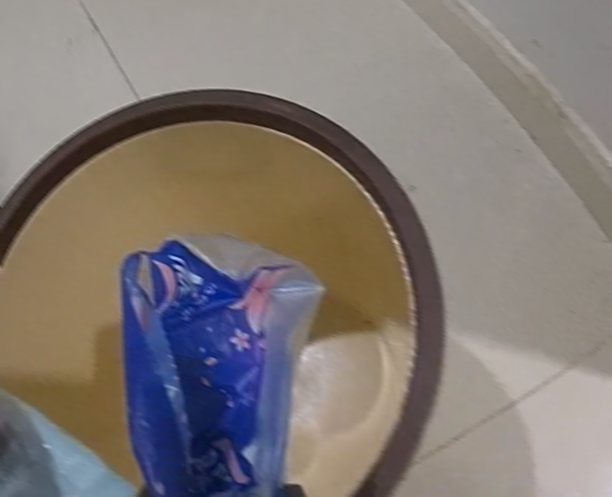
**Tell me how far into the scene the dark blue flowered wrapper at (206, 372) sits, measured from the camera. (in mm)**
The depth is 140 mm.

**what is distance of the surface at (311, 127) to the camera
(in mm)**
Its depth is about 280 mm.

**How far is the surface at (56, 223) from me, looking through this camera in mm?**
It's 322 mm away.

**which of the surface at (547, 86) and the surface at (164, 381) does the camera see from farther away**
The surface at (547, 86) lies farther out.

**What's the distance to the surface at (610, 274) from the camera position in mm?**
That's 488 mm.

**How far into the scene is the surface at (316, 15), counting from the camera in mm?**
Its depth is about 645 mm.

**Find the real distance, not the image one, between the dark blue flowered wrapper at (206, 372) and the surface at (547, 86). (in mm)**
Somewhere around 450 mm.

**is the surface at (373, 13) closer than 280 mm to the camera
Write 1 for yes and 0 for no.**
0

